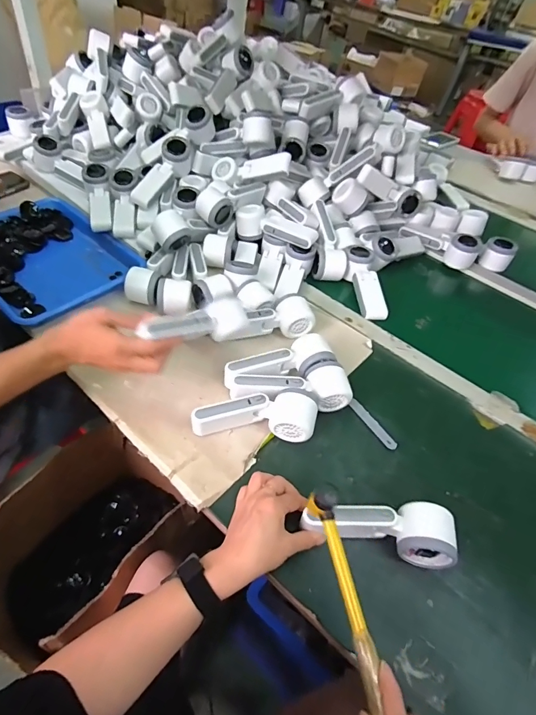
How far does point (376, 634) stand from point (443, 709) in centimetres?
7.9

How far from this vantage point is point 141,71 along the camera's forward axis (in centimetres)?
95.2

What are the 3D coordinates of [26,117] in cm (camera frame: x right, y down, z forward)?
(-58.9, -58.0, 93.6)

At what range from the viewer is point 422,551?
0.437 metres

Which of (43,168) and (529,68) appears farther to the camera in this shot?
(529,68)

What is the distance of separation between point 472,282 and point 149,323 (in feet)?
2.454

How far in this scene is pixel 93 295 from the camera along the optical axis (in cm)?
63.9

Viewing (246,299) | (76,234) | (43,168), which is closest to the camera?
(246,299)

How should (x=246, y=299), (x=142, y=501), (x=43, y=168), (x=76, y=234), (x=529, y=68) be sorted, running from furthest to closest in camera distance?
(x=529, y=68), (x=142, y=501), (x=43, y=168), (x=76, y=234), (x=246, y=299)

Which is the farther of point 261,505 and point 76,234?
point 76,234

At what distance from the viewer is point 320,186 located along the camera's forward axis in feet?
2.895

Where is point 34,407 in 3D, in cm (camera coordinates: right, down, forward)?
(-40.6, 8.6, 63.8)

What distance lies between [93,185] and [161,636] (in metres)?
0.801

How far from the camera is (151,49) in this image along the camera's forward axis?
95.7 cm

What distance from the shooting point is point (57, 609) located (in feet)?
2.539

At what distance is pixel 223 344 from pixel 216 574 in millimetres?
363

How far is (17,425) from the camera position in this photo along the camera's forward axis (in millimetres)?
620

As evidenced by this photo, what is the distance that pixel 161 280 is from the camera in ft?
2.103

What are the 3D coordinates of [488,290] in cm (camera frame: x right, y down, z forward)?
(47.8, -14.4, 93.3)

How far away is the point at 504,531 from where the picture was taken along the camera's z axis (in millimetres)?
506

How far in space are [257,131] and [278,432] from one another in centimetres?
67.0

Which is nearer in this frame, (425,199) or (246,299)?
(246,299)

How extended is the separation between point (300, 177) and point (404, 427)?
569 mm
